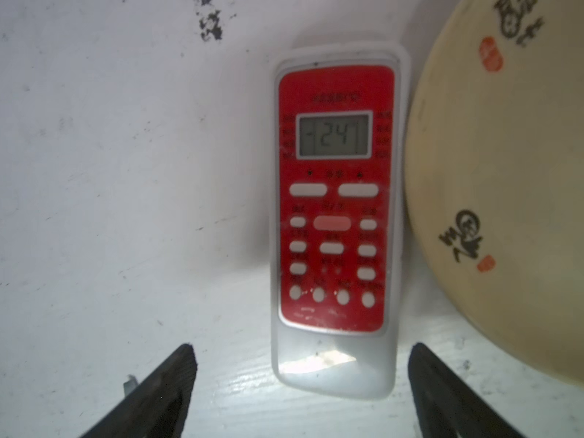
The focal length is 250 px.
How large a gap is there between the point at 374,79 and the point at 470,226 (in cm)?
6.4

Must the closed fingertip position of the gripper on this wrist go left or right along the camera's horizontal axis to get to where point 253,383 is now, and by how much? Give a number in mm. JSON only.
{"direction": "left", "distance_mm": 24}

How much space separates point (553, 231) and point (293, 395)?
0.133m

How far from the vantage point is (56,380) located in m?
0.168

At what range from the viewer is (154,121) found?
0.418 ft

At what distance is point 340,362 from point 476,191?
3.36 inches

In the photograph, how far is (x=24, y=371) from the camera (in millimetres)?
175

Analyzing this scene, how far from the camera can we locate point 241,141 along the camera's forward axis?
118 mm

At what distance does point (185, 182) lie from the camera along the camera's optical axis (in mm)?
128

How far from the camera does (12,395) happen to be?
0.592 ft

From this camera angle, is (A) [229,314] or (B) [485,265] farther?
(A) [229,314]

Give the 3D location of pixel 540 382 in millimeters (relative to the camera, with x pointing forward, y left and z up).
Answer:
(100, -105, -65)

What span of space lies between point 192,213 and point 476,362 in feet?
0.485

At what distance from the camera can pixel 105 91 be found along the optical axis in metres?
0.132

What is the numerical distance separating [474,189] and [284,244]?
7.7 centimetres

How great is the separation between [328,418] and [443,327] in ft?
0.237

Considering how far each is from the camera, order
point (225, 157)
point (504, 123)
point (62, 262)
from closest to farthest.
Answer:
point (504, 123) < point (225, 157) < point (62, 262)

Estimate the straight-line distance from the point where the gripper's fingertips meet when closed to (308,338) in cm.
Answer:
1.4

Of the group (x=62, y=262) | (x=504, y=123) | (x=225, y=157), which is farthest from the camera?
(x=62, y=262)

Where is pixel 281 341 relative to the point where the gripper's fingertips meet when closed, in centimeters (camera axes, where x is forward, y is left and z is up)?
(1.7, 0.8, -0.3)

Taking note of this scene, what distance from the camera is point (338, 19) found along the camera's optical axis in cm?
10.2

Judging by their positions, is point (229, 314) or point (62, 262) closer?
point (229, 314)

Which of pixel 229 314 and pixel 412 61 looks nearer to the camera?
pixel 412 61

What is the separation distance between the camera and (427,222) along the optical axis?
0.089 m

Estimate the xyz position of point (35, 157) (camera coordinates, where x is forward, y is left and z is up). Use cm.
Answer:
(14.9, 14.8, 3.4)

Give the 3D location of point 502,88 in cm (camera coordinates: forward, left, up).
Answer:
(8.2, -7.4, 4.3)

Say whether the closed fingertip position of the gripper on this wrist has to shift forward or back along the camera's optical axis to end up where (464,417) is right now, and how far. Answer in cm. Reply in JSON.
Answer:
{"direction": "back", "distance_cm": 3.3}
